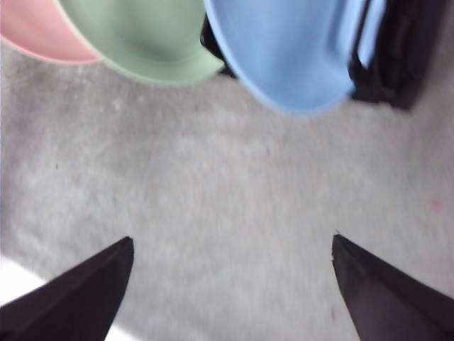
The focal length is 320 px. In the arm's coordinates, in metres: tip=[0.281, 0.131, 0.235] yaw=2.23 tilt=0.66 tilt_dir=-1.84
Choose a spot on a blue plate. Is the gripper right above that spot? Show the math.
Blue plate: pixel (284, 49)
Going straight down, the gripper lands at: (321, 229)
Offset right in the picture ≈ -0.011 m
Offset up in the picture ≈ 0.141 m
Picture right, in the arm's axes = (cos(yaw), sin(yaw)) = (cos(2.23), sin(2.23)) = (-0.612, 0.790)
Picture up, in the arm's axes = (-sin(yaw), cos(yaw)) = (-0.790, -0.612)
Move = offset right × picture right + offset up × picture up = -0.011 × (-0.612, 0.790) + 0.141 × (-0.790, -0.612) = (-0.105, -0.095) m
New position = tip + move = (0.281, 0.131) + (-0.105, -0.095) = (0.176, 0.036) m
Length of the move = √((-0.105)² + (-0.095)²) = 0.142 m
Lined up (within 0.02 m)? 0.142 ≥ 0.02, so no
